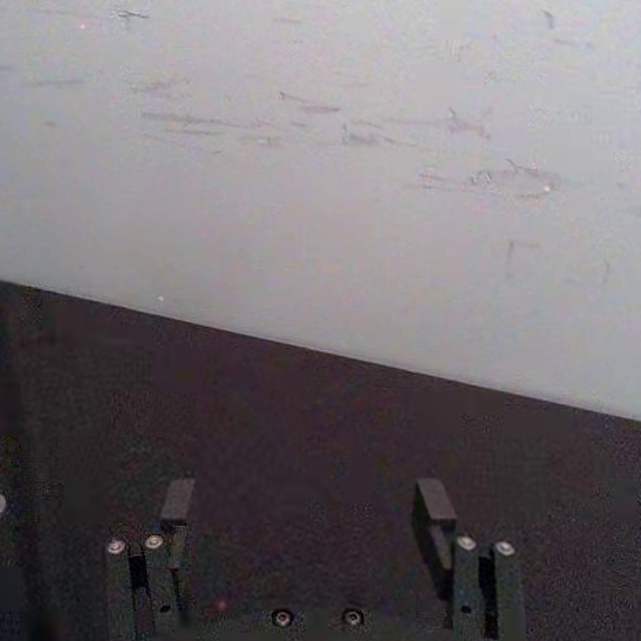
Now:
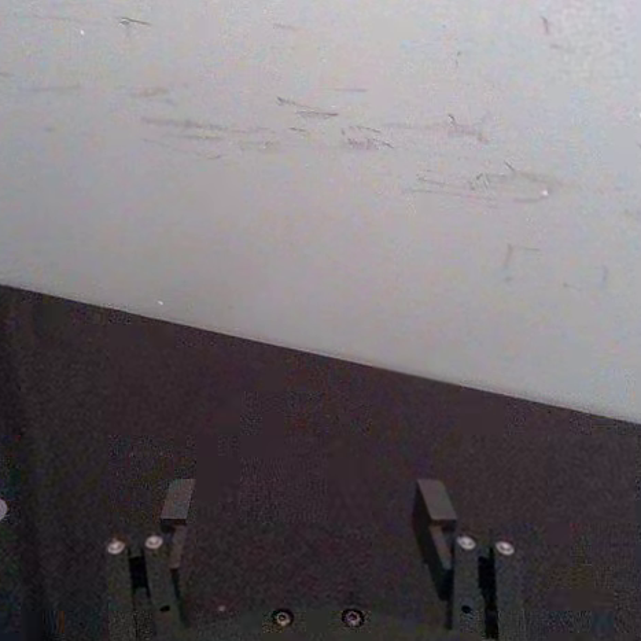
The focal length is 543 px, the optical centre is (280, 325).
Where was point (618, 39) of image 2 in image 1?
[622, 33]
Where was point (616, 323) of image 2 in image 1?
[618, 320]
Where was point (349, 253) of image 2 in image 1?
[350, 249]
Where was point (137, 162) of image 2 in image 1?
[138, 157]
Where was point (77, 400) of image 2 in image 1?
[77, 395]
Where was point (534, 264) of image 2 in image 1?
[536, 260]
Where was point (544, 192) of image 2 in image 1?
[546, 188]
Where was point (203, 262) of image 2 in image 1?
[204, 258]
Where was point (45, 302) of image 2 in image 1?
[45, 298]
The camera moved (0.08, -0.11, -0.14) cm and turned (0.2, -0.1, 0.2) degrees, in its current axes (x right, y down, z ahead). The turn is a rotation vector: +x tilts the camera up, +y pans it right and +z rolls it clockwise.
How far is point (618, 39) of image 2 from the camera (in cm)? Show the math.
In image 1: (622, 33)
Lens distortion: small
With the camera's turn undone = (622, 33) rotated by (-0.2, 0.1, -0.2) degrees = (622, 34)
Parallax in y = 34 - 39 = -5 px, too small to triangulate
Depth ≈ 28.8 cm
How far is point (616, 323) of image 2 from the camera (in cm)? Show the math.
In image 1: (618, 320)
Lens distortion: small
With the camera's turn undone = (618, 320) rotated by (-0.2, 0.1, -0.2) degrees = (619, 321)
Parallax in x = 619 - 616 = 3 px, too small to triangulate
Depth ≈ 36.7 cm
